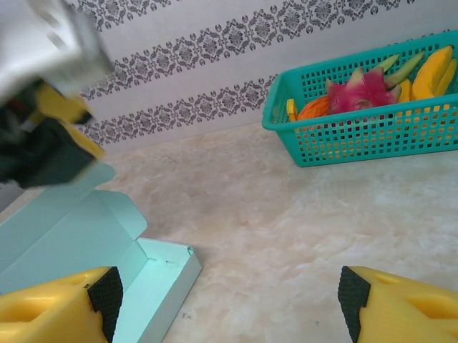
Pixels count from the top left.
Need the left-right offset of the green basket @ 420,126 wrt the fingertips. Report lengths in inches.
About 10.4in to the right, I think.
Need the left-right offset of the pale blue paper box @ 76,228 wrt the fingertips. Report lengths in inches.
About 7.3in to the left, I think.
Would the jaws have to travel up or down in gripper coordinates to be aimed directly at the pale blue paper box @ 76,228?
Move the gripper down.
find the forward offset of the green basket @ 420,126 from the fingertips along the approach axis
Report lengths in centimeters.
It's 30.4cm.
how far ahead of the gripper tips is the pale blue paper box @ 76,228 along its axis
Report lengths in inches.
8.3in more.
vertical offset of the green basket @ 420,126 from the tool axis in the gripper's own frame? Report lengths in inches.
Move 1.4in down.
